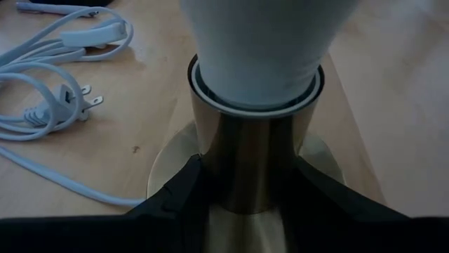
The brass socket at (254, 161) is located 4 cm from the end effector's fingertips.
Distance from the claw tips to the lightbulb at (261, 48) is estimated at 7 cm.
